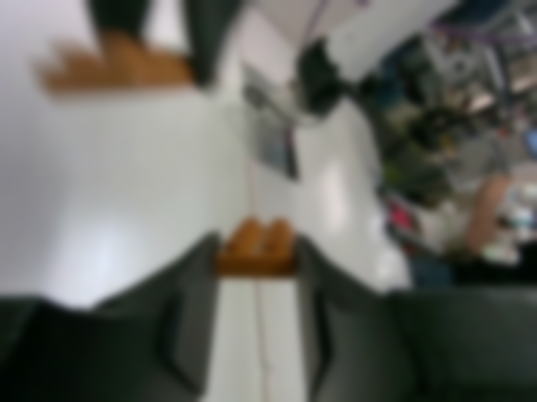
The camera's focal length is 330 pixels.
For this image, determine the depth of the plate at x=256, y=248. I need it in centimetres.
14.6
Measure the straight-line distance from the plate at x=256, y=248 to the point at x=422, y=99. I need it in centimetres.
465.3
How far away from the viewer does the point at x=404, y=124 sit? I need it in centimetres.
461.0
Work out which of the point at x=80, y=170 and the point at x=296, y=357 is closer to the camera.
point at x=80, y=170
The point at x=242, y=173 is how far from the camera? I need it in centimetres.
46.9
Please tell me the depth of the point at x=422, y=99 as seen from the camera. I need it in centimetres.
416.6
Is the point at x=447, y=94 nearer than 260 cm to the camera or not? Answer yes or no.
No.
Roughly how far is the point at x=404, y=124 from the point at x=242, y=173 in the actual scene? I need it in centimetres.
467.5
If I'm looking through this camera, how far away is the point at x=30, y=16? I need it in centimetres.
30.1
